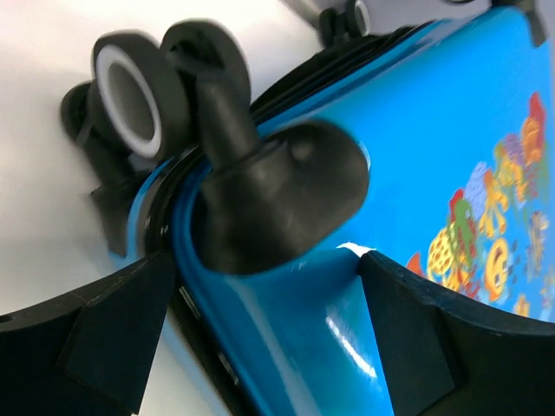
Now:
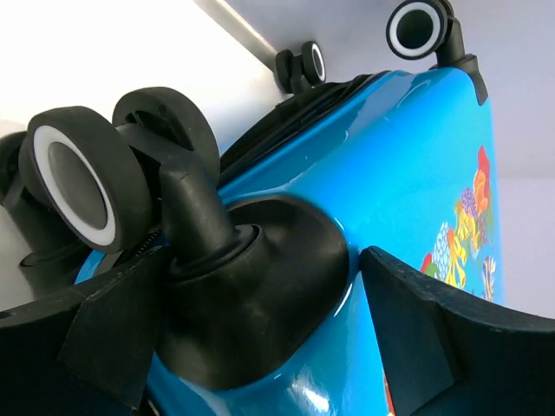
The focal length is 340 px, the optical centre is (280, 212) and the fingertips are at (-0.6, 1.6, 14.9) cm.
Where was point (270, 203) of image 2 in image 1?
[299, 127]
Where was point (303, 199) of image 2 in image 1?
[332, 123]
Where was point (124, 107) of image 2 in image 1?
[170, 38]
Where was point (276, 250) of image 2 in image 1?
[300, 164]
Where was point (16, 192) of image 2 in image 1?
[86, 130]
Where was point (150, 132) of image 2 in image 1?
[190, 57]
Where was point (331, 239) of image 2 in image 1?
[354, 160]
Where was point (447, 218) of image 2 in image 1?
[486, 160]
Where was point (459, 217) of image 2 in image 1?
[500, 162]
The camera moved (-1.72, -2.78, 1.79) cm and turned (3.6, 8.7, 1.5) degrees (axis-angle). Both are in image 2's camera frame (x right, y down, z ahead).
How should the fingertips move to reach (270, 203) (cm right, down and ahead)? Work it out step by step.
In image 1: (299, 127)
Lens distortion: small
Corrected for the turn = (299, 127) rotated by (-3.6, -8.7, -1.5) degrees = (245, 149)
Parallax in y = 149 - 203 = -54 px
Pixels from centre = 149 - 212 = -63 px
Depth = (focal length * move down - pixels from centre * move ahead) / parallax = (340 * (-2.78) - (-63) * 1.79) / (-54) = (-945.2 - (-112.77)) / (-54) = -832.43 / (-54) = 15.4 cm
Right of the camera = (x - centre x) * depth / focal length = (270 - 280) * 15.4 / 340 = -0.5 cm
Down from the camera = (y - centre y) * depth / focal length = (203 - 212) * 15.4 / 340 = -0.4 cm
Offset = (right, down, depth) - fingertips = (-0.5, -0.4, 15.4) - (-0.6, 1.6, 14.9) = (0.1, -2.0, 0.5) cm
Between the fingers? no
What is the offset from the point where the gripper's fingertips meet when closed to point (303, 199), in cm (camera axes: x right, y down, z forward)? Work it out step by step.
In image 1: (332, 123)
Lens distortion: small
Corrected for the turn = (332, 123) rotated by (-3.6, -8.7, -1.5) degrees = (278, 146)
Parallax in y = 146 - 199 = -53 px
Pixels from centre = 146 - 212 = -66 px
Depth = (focal length * move down - pixels from centre * move ahead) / parallax = (340 * (-2.78) - (-66) * 1.79) / (-53) = (-945.2 - (-118.14)) / (-53) = -827.06 / (-53) = 15.6 cm
Right of the camera = (x - centre x) * depth / focal length = (303 - 280) * 15.6 / 340 = 1.1 cm
Down from the camera = (y - centre y) * depth / focal length = (199 - 212) * 15.6 / 340 = -0.6 cm
Offset = (right, down, depth) - fingertips = (1.1, -0.6, 15.6) - (-0.6, 1.6, 14.9) = (1.7, -2.2, 0.7) cm
Between the fingers? no
